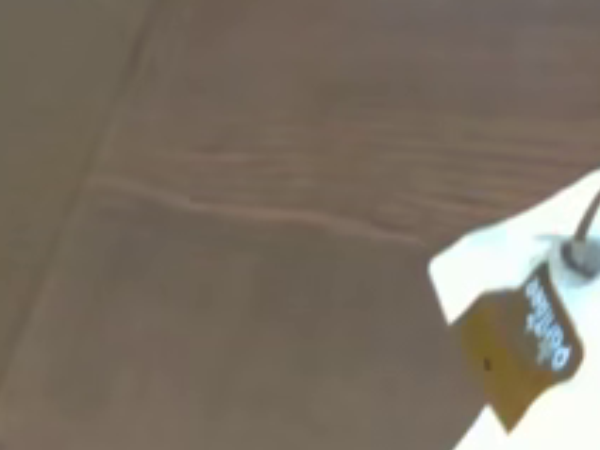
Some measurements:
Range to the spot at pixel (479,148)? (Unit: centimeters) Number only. 51.8
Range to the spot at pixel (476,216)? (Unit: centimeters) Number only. 50.0
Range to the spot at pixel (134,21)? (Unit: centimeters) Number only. 71.4
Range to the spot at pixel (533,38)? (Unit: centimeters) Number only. 53.0
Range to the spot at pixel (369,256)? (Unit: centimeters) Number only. 52.7
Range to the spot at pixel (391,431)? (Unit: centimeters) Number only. 47.4
